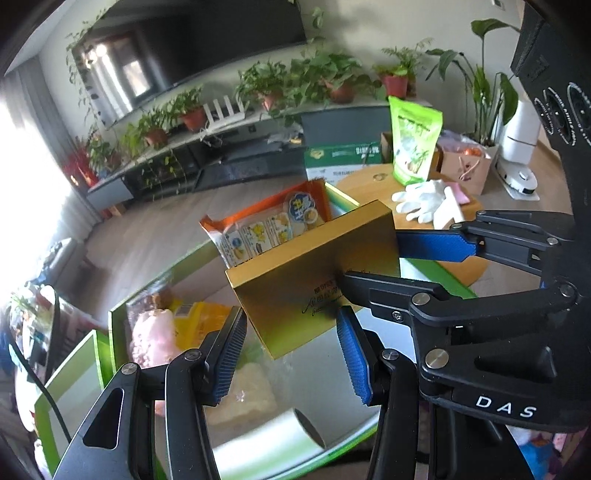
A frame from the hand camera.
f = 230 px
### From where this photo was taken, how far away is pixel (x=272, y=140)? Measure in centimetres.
~125.0 centimetres

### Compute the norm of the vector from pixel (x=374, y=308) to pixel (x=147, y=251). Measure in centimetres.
~141.8 centimetres

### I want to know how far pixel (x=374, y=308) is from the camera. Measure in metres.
~0.096 metres

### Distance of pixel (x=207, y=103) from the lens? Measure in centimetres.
~108.4 centimetres

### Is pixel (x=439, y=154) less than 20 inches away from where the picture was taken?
No

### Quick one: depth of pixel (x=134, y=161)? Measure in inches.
~48.7 inches

